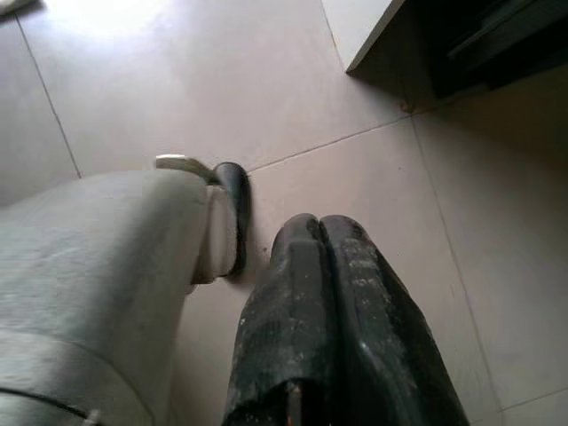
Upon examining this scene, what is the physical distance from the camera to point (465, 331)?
679mm

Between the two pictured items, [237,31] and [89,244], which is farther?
[237,31]

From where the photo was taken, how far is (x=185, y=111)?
24.43 inches

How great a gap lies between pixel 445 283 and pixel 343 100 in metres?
0.384

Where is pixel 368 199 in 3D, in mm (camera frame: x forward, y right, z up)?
(643, 148, 16)

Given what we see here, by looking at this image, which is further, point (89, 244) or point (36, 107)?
point (36, 107)

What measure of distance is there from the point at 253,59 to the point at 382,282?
61.4cm

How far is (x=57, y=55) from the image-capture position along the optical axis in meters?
0.608

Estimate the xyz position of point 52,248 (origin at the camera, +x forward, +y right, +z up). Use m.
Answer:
(0.109, -0.072, -0.012)

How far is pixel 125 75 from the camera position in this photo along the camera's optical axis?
612mm

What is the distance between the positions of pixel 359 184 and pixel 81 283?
0.575 m

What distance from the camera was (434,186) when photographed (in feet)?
2.119

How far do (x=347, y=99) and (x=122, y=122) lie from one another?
39.4 cm

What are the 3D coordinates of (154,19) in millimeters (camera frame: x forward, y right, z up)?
(601, -221, 317)

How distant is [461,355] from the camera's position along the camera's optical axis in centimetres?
68.3

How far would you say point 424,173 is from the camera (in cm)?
64.2

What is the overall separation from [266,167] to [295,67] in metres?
0.178

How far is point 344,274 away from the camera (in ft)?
0.215

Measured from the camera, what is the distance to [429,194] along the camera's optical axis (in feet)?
2.121

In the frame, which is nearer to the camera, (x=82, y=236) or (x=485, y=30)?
(x=82, y=236)

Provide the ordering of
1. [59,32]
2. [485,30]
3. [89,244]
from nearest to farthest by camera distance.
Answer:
[89,244], [485,30], [59,32]

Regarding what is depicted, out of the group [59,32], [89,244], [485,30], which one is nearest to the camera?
[89,244]

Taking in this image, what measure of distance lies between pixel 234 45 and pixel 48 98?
33.6 cm
